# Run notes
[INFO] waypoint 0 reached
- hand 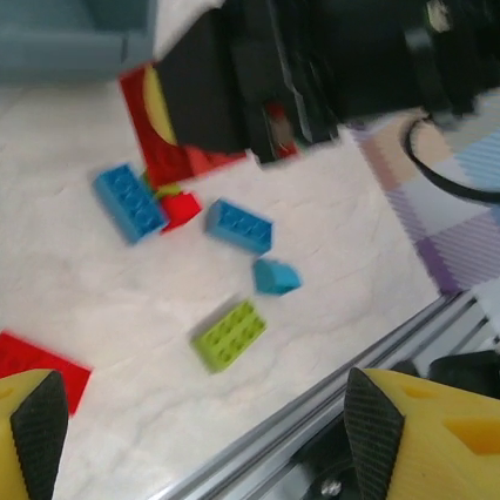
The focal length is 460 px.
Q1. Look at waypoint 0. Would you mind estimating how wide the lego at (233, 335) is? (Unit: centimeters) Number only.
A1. 3.1

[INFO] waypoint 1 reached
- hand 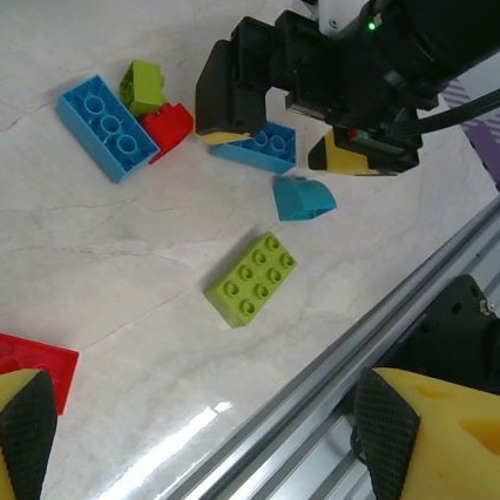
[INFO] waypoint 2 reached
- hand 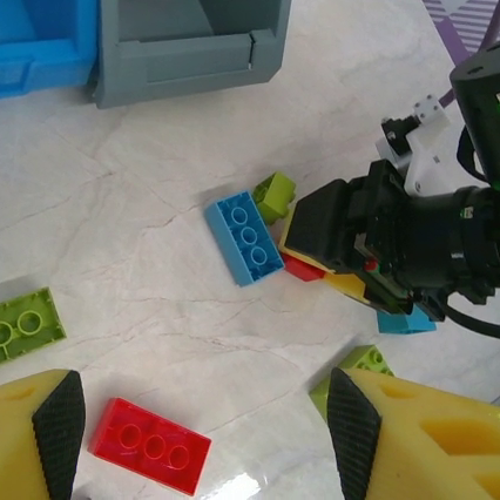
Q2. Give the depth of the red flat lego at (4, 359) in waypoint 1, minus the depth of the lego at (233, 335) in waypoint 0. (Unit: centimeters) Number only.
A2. -15.6

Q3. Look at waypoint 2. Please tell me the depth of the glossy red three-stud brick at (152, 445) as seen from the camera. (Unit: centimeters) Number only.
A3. 26.1

